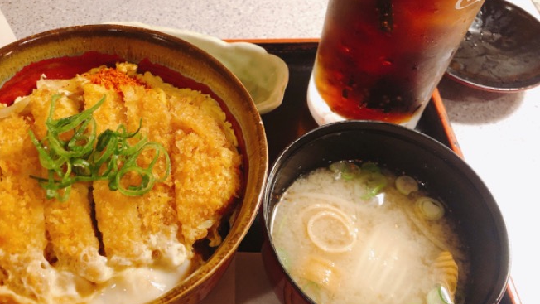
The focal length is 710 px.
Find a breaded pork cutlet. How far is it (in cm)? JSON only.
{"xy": [67, 228], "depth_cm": 28.9}
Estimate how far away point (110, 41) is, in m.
0.344
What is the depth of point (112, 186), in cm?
29.6
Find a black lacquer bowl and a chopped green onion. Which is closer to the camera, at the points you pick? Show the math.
Black lacquer bowl: pixel (441, 183), depth: about 34.4 cm
Chopped green onion: pixel (94, 156), depth: about 30.6 cm
Depths: 30.6 < 34.4
Closer: chopped green onion
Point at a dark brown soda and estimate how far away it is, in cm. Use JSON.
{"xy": [394, 24], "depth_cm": 33.9}
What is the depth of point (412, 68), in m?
0.356
